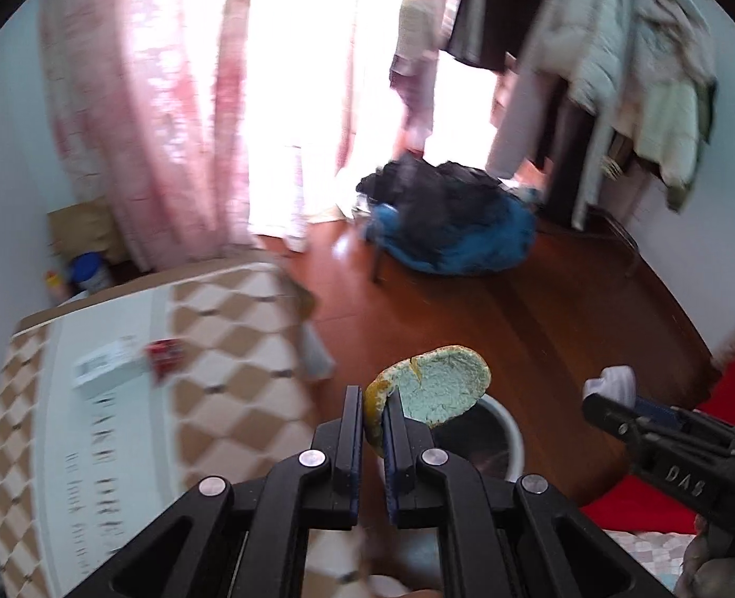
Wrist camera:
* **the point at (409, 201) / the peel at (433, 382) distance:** 90.7 cm
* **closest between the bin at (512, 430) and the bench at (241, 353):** the bench
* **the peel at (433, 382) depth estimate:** 13.9 cm
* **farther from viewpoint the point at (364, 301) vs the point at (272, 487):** the point at (364, 301)
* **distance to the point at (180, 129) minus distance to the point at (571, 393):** -16.3 cm
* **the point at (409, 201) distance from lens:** 97.3 cm
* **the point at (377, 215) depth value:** 103.7 cm
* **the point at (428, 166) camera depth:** 101.8 cm
